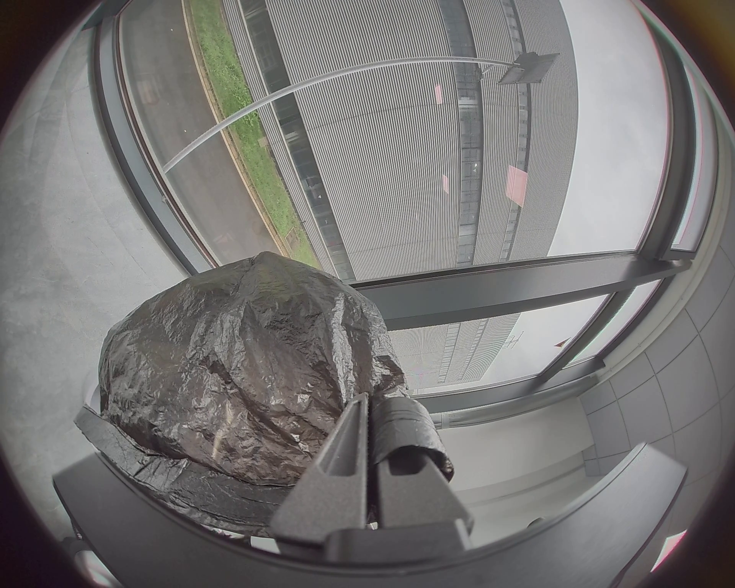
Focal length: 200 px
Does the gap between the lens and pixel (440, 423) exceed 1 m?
Yes.
